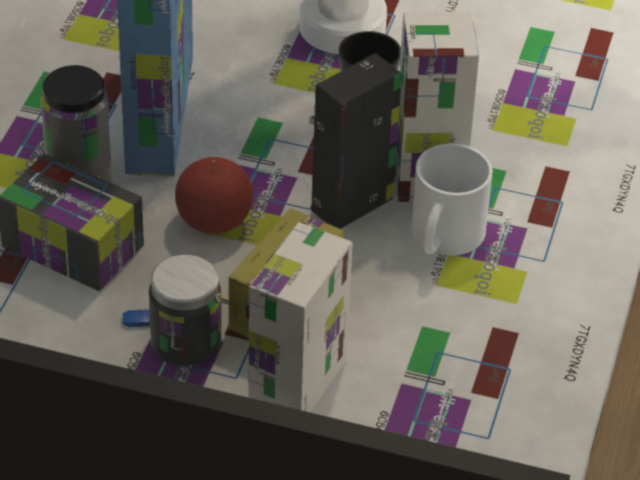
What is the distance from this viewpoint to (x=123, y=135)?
2323mm

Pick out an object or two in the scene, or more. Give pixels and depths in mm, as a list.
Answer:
- mug [451,199]: 2230 mm
- jar [185,310]: 2106 mm

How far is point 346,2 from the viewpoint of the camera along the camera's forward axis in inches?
98.01

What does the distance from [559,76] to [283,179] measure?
14.49 inches

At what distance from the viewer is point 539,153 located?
240.6 cm

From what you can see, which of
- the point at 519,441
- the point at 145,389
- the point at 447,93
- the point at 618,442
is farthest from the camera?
the point at 618,442

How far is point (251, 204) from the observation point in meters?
2.28

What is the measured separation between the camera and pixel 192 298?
209.7 cm

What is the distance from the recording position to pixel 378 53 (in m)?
2.43

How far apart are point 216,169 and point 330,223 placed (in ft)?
0.46

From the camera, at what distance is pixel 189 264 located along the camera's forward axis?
2.13m

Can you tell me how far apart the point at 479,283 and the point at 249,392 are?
295 millimetres

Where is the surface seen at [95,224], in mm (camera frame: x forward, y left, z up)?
(2201, 229, 16)

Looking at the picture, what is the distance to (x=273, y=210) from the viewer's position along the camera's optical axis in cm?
232.8

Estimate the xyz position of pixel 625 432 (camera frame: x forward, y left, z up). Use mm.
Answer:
(3308, -468, -295)

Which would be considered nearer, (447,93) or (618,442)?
(447,93)

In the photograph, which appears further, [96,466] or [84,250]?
[84,250]

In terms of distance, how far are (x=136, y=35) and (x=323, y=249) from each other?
1.123 ft
